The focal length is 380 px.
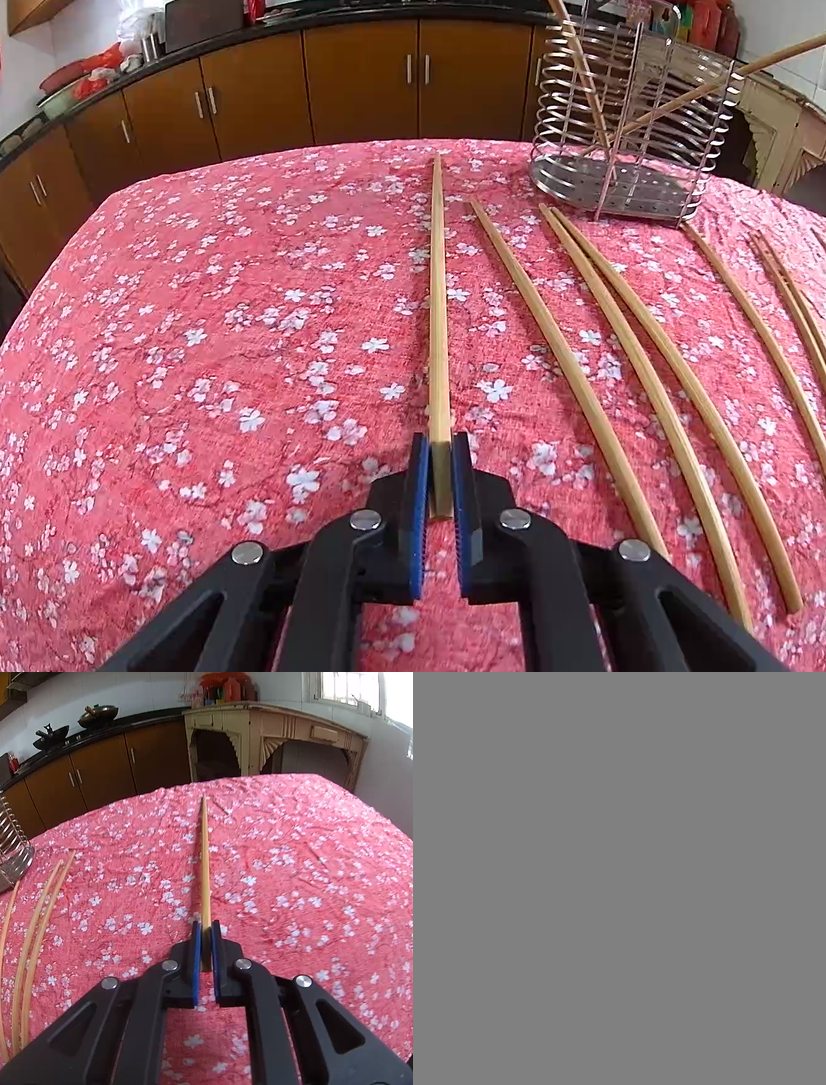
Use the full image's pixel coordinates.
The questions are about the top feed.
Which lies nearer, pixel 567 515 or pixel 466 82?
pixel 567 515

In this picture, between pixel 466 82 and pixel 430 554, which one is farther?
pixel 466 82

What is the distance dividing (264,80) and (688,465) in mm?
1401

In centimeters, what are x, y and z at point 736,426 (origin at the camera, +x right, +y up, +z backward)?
(14.2, -4.0, -12.2)

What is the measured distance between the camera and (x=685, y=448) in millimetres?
114

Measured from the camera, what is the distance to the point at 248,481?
12.0cm

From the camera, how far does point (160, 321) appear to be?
17.4cm

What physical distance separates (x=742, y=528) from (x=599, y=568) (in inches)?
3.69

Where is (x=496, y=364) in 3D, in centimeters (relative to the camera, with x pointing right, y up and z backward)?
(3.3, -1.1, -15.1)

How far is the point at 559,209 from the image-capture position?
0.758 feet

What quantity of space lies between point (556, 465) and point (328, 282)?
0.132 m

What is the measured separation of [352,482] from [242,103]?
4.525 feet

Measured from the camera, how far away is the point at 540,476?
0.389 feet

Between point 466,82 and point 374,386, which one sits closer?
point 374,386

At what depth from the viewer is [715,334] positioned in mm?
158

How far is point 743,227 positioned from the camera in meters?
0.239

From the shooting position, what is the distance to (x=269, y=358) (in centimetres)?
15.6
